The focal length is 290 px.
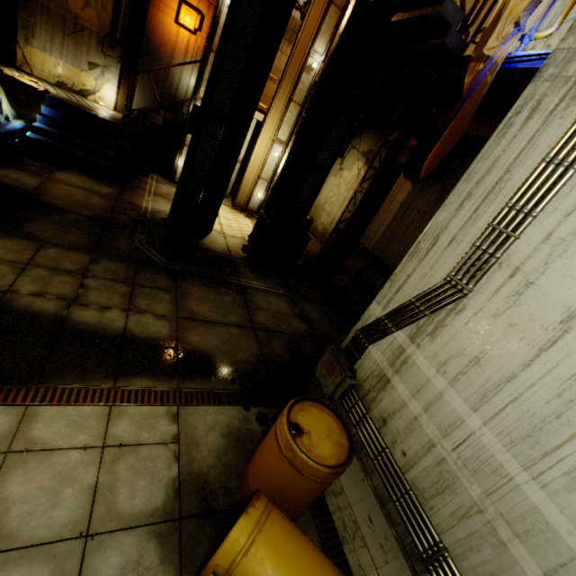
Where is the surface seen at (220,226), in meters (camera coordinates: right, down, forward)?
(-2.24, -2.06, 9.62)

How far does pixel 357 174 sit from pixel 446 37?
5387mm

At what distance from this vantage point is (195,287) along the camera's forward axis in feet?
19.9

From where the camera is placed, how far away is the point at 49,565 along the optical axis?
219cm

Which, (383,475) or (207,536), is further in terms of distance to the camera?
(383,475)

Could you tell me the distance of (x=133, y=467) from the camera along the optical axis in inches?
116

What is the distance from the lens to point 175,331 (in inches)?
187

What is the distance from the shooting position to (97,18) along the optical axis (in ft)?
32.1

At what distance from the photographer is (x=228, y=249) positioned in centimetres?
834

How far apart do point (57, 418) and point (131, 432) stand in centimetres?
74

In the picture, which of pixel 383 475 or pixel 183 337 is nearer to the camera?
pixel 383 475

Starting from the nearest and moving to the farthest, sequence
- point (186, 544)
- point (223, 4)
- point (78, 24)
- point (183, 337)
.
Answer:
point (186, 544) < point (183, 337) < point (223, 4) < point (78, 24)

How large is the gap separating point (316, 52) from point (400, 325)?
35.5 ft

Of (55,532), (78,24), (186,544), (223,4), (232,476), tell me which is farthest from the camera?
(78,24)

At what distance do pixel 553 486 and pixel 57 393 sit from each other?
468cm

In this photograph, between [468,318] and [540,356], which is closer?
[540,356]

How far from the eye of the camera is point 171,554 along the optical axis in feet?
8.34

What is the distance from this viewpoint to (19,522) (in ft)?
7.55

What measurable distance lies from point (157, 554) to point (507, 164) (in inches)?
194

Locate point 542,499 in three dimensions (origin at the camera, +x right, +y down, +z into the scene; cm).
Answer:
(196, 163, 222)

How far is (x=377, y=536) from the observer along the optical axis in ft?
10.7

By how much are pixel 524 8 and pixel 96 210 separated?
8.93 meters

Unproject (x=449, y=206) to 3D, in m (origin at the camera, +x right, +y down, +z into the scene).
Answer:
(1.90, -0.96, 3.39)
